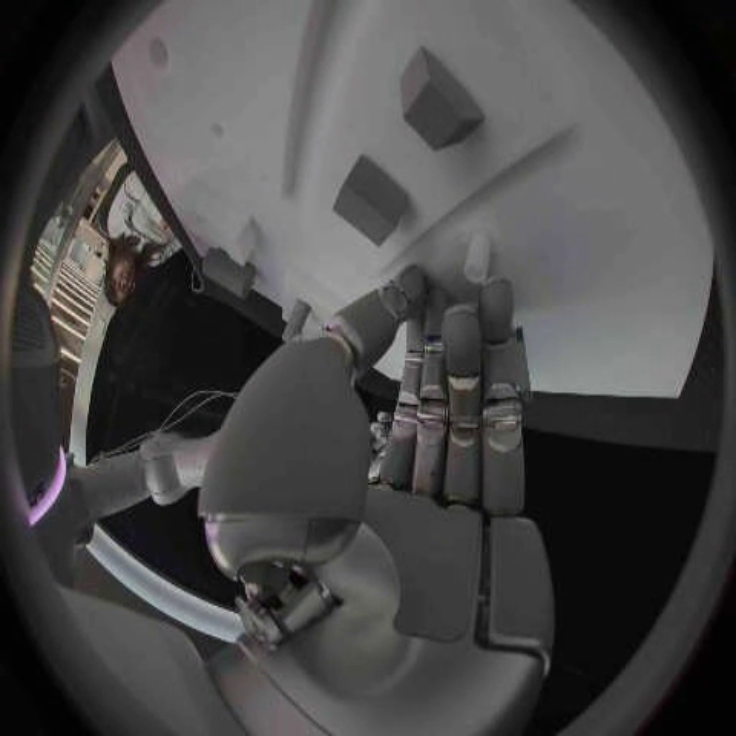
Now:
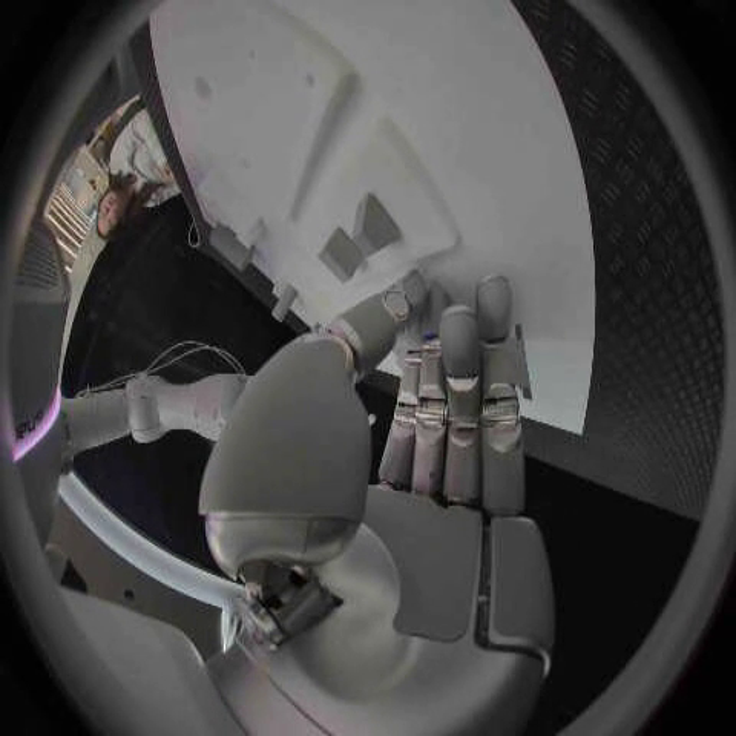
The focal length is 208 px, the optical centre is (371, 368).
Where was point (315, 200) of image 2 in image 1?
[314, 146]
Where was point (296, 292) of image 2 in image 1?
[308, 305]
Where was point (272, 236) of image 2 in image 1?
[268, 241]
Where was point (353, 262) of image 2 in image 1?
[386, 209]
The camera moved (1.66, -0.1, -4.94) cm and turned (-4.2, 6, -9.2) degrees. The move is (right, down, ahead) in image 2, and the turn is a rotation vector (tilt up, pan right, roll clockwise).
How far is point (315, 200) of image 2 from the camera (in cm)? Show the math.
In image 1: (314, 146)
Lens distortion: too large to triangulate
Estimated depth ≈ 10.8 cm
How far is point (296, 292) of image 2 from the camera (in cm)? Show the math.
In image 1: (308, 305)
Lens distortion: too large to triangulate
Estimated depth ≈ 23.2 cm
